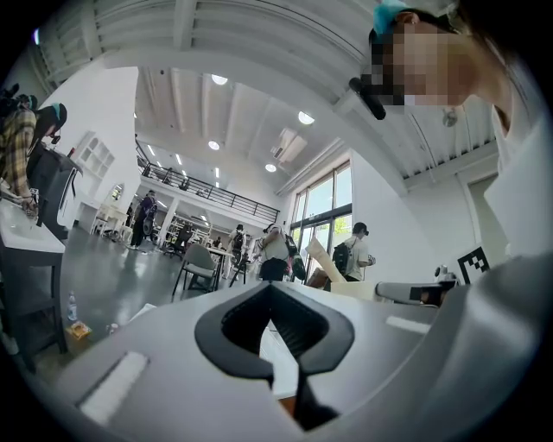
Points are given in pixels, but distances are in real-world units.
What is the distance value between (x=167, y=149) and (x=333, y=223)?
9273 millimetres

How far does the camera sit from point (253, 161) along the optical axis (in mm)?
7657

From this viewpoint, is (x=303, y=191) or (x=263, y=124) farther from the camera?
(x=303, y=191)

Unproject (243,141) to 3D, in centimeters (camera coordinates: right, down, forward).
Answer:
(-166.0, -427.7, 642.4)

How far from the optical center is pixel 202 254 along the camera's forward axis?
5.078 feet

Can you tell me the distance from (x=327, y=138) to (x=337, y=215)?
350.2cm

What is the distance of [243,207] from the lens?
7232mm

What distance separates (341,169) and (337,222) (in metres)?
2.17

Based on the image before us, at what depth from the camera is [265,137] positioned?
5.89m

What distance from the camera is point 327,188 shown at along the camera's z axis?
5.02m

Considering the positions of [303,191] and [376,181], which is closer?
[376,181]

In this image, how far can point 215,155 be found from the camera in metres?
6.93

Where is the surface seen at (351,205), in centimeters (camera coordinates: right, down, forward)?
(226.9, -39.1, 348.7)

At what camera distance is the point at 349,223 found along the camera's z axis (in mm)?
3439

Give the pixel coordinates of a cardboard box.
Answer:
(351, 290)

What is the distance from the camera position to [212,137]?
21.405 ft

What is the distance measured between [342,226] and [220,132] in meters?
7.50

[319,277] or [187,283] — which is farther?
[319,277]
